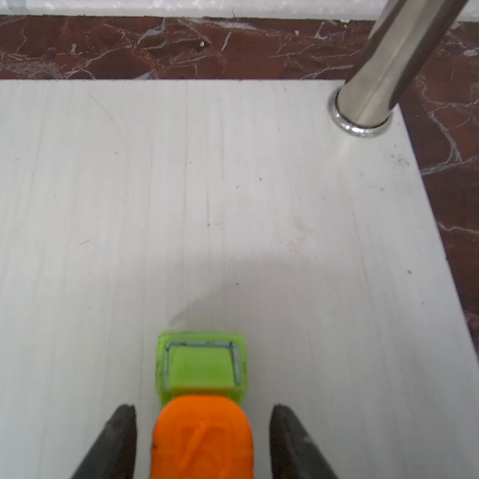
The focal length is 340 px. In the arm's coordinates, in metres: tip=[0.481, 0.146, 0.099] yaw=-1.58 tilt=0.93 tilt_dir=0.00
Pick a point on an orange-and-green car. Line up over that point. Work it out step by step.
Orange-and-green car: pixel (202, 448)
Going straight down, the gripper lands at: (194, 420)
Gap right in the image: about 0.002 m
Gap up in the image: about -0.005 m
Image right, in the arm's axes = (cos(yaw), sin(yaw)) = (cos(-1.58), sin(-1.58)) = (-0.009, -1.000)
Image up, in the arm's axes = (-sin(yaw), cos(yaw)) = (1.000, -0.009)
Move = gap right * image right + gap up * image up = 0.002 * (-0.009, -1.000) + (-0.005) * (1.000, -0.009) = (-0.005, -0.002) m
Target = tip + move = (0.481, 0.146) + (-0.005, -0.002) = (0.476, 0.144) m
Distance to move = sqrt((-0.005)^2 + (-0.002)^2) = 0.005 m
Lined up to begin with (within 0.02 m)? 0.005 < 0.02, so yes
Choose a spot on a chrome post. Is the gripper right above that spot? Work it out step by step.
Chrome post: pixel (401, 29)
Going straight down, the gripper lands at: (194, 420)
Gap right in the image: about 0.076 m
Gap up in the image: about 0.119 m
Image right, in the arm's axes = (cos(yaw), sin(yaw)) = (cos(-1.58), sin(-1.58)) = (-0.009, -1.000)
Image up, in the arm's axes = (-sin(yaw), cos(yaw)) = (1.000, -0.009)
Move = gap right * image right + gap up * image up = 0.076 * (-0.009, -1.000) + 0.119 * (1.000, -0.009) = (0.118, -0.077) m
Target = tip + move = (0.481, 0.146) + (0.118, -0.077) = (0.599, 0.069) m
Distance to move = sqrt(0.118^2 + (-0.077)^2) = 0.141 m
Lined up (within 0.02 m)? 0.141 >= 0.02, so no
